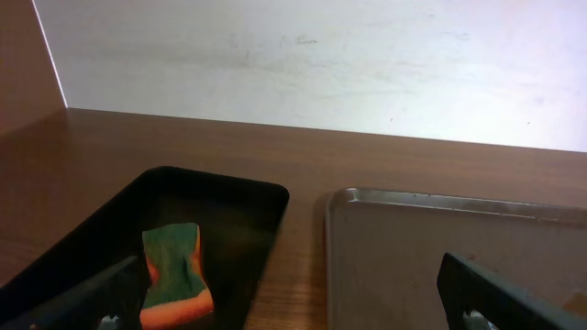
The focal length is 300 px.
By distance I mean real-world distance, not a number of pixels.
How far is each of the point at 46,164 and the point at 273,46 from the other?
1.401ft

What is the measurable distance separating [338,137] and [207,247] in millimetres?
363

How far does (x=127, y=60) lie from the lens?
0.608m

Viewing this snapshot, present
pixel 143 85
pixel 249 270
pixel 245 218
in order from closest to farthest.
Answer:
pixel 249 270 < pixel 245 218 < pixel 143 85

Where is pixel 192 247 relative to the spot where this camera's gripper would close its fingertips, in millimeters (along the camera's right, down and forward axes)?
(-99, 45, 193)

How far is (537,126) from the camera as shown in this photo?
0.588m

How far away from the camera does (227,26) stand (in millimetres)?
554

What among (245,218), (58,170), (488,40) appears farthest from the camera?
(488,40)

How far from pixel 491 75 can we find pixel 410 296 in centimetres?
47.0

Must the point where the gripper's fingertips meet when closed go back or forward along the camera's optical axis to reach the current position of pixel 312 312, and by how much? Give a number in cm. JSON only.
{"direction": "forward", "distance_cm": 17.0}

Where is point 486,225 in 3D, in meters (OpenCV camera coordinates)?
(0.245, 0.077, 0.378)

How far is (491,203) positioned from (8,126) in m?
0.827

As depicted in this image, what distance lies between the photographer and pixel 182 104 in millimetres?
643

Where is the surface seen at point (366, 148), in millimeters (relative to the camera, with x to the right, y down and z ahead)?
(134, -32, 561)

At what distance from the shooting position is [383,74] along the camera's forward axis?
56.9 centimetres

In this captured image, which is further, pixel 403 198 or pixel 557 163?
pixel 557 163

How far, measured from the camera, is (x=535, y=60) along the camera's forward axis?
1.731 feet

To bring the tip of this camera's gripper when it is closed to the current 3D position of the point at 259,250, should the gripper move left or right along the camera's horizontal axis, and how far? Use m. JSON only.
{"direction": "left", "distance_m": 0.038}

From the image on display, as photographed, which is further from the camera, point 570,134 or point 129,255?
point 570,134

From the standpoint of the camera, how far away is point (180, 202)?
1.267ft

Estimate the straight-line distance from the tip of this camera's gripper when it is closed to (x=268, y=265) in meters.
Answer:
0.225

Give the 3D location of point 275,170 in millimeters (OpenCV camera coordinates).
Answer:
(-31, 8, 477)

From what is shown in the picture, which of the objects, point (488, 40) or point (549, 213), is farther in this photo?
point (488, 40)

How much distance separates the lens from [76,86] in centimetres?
64.9

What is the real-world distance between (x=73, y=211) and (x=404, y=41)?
57.4 centimetres

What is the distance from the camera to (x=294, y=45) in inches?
21.98

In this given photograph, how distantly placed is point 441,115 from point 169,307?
0.576m
